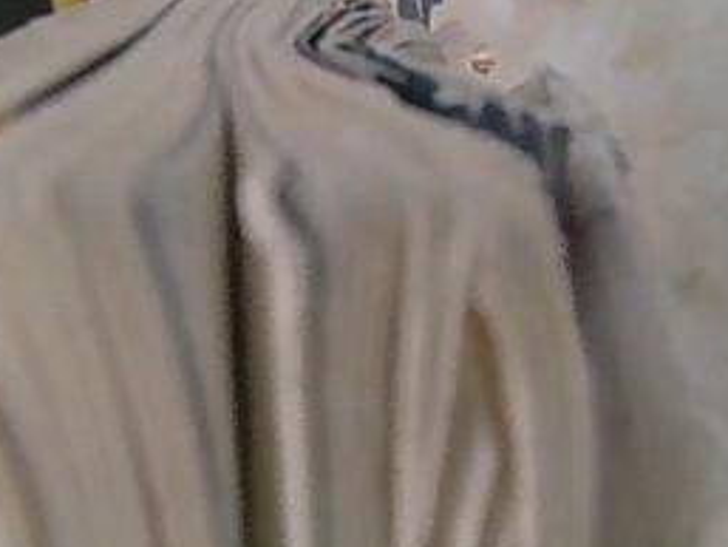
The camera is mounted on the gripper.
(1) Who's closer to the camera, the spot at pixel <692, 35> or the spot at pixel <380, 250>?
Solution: The spot at pixel <380, 250>.
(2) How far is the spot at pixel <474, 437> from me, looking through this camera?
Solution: 5.8cm.
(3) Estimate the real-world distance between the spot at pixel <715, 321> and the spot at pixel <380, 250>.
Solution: 29.4cm.
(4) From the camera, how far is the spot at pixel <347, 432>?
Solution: 5.6cm.
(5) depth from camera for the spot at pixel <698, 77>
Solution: 36.3cm.
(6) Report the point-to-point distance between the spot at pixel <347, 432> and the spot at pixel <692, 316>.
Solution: 29.8cm.
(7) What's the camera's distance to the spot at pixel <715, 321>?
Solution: 33.2cm.
